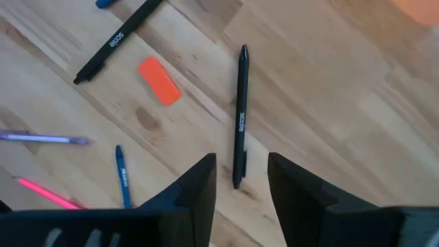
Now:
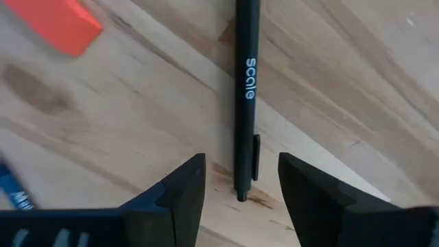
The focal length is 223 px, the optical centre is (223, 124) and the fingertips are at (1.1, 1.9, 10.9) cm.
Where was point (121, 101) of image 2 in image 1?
[183, 127]
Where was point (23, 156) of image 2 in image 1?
[131, 150]
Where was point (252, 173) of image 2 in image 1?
[242, 173]
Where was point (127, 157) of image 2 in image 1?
[179, 156]
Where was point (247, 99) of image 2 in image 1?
[240, 131]
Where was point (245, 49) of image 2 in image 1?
[240, 108]
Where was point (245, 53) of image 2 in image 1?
[240, 110]
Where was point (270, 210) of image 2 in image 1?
[254, 201]
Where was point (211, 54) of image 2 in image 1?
[226, 109]
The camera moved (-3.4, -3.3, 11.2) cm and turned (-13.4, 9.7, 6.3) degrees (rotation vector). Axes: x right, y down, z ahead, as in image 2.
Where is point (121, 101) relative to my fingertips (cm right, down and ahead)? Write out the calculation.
Same point in image 1: (183, 127)
Lens distortion: small
With the camera's turn undone = (183, 127) rotated by (13.4, -9.7, -6.3) degrees = (139, 80)
Shift in y = 80 - 101 = -21 px
Pixels from centre = 80 - 124 = -44 px
Depth = (focal length · move down - pixels from centre · move ahead) / shift = (223 · (-3.3) - (-44) · 11.2) / (-21) = (-735.9 - (-492.8)) / (-21) = -243.1 / (-21) = 11.6 cm
Right of the camera = (x - centre x) · depth / focal length = (121 - 223) · 11.6 / 223 = -5.3 cm
Down from the camera = (y - centre y) · depth / focal length = (101 - 124) · 11.6 / 223 = -1.2 cm
From the fingertips = (right, down, depth) - fingertips = (-5.3, -1.2, 11.6) - (1.1, 1.9, 10.9) = (-6.4, -3.1, 0.7) cm
Between the fingers? no
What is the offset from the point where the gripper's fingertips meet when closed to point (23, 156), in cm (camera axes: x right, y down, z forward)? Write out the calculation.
Same point in image 1: (131, 150)
Lens distortion: small
With the camera's turn undone = (131, 150) rotated by (13.4, -9.7, -6.3) degrees = (85, 111)
Shift in x = 85 - 23 = 62 px
Pixels from centre = 85 - 223 = -138 px
Depth = (focal length · move right - pixels from centre · move ahead) / shift = (223 · (-3.4) - (-138) · 11.2) / 62 = (-758.2 - (-1545.6)) / 62 = 787.4 / 62 = 12.7 cm
Right of the camera = (x - centre x) · depth / focal length = (23 - 223) · 12.7 / 223 = -11.4 cm
Down from the camera = (y - centre y) · depth / focal length = (156 - 124) · 12.7 / 223 = 1.8 cm
From the fingertips = (right, down, depth) - fingertips = (-11.4, 1.8, 12.7) - (1.1, 1.9, 10.9) = (-12.5, -0.1, 1.8) cm
Between the fingers? no
